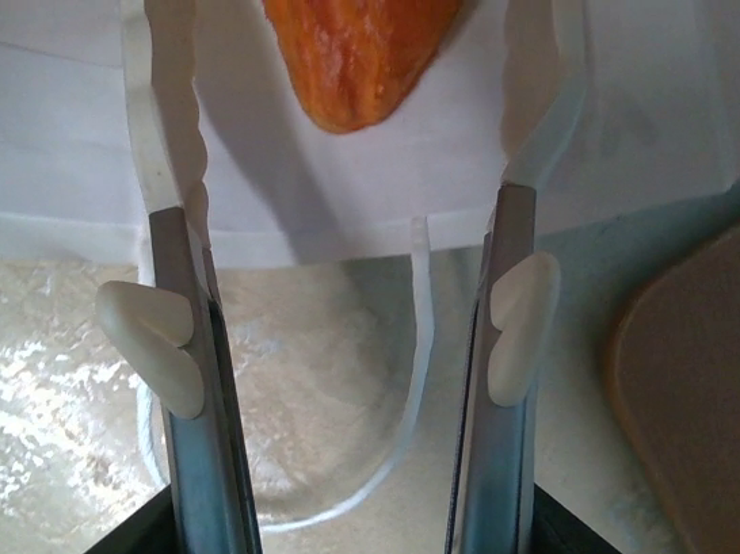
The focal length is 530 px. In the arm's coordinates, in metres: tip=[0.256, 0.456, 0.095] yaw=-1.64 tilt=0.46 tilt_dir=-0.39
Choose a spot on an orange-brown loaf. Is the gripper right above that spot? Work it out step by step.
Orange-brown loaf: pixel (355, 54)
Going straight down, the gripper lands at: (313, 408)
Offset right in the picture ≈ 0.011 m
Offset up in the picture ≈ 0.102 m
Picture right, in the arm's axes = (cos(yaw), sin(yaw)) = (cos(-1.64), sin(-1.64)) = (-0.069, -0.998)
Picture up, in the arm's axes = (-sin(yaw), cos(yaw)) = (0.998, -0.069)
Move = offset right * picture right + offset up * picture up = 0.011 * (-0.069, -0.998) + 0.102 * (0.998, -0.069) = (0.101, -0.018) m
New position = tip + move = (0.256, 0.456) + (0.101, -0.018) = (0.357, 0.438) m
Length of the move = sqrt(0.101^2 + (-0.018)^2) = 0.103 m
Lined up (within 0.02 m)? 0.103 >= 0.02, so no
